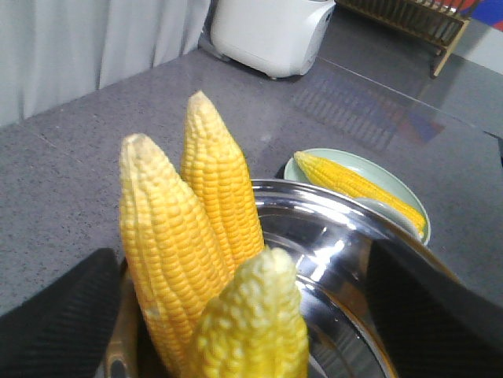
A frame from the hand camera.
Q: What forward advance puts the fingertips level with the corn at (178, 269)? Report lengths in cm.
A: 5.3 cm along the approach axis.
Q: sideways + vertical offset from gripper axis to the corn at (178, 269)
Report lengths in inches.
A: The gripper should go 1.1 in to the left and 1.5 in down.
